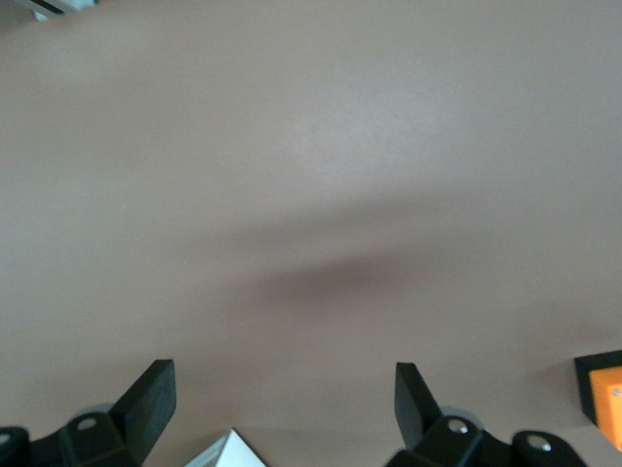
(1) left or right for the orange-yellow button at (605,379)
a. left b. right
Solution: b
(2) How far ahead along the tool axis is the orange-yellow button at (605,379) from the TCP?
a. 22.5 cm b. 68.7 cm c. 39.3 cm d. 120.0 cm
Solution: a
(3) In the wrist camera's image, what's the vertical gap between the orange-yellow button at (605,379) and the gripper's pointing direction?
a. down 12.5 cm b. up 12.5 cm
Solution: a
